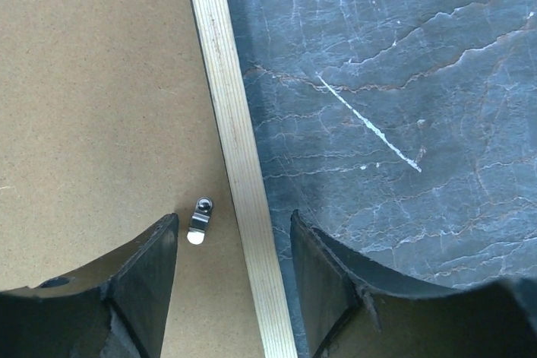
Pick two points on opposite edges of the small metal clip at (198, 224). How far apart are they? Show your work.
True size ≈ 2.3 cm
Edges: (192, 243), (207, 198)
Apparent size = √((207 − 192)² + (243 − 198)²) = 47 px
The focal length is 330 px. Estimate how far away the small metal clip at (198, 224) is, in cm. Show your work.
Depth = focal length × true size / apparent size = 330 × 2.3 / 47 = 16.1 cm
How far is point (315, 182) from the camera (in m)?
0.161
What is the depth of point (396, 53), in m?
0.155
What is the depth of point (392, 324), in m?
0.052
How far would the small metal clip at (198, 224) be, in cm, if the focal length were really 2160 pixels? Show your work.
Depth = focal length × true size / apparent size = 2160 × 2.3 / 47 = 105.7 cm
